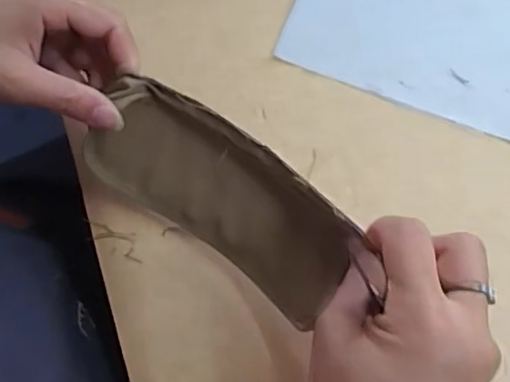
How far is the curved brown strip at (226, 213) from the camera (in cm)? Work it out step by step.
Endpoints: (105, 94), (344, 275)
Actual span ≈ 16.6 cm
Span in pixels = sqrt((344 - 105)^2 + (275 - 94)^2) = 300 px
Focal length ≈ 570 px
Distance = focal length * actual span / span in pixels = 570 * 16.6 / 300 = 31.5 cm
